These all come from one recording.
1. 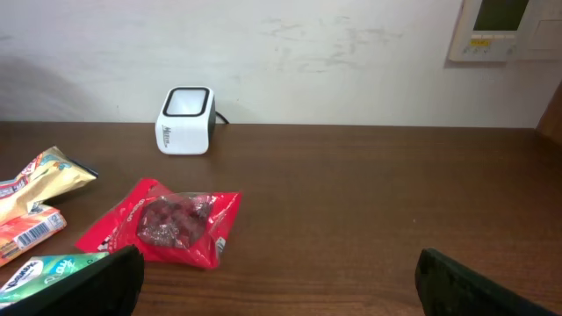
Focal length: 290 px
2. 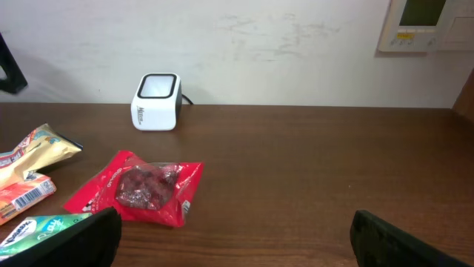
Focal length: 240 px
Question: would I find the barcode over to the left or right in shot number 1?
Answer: left

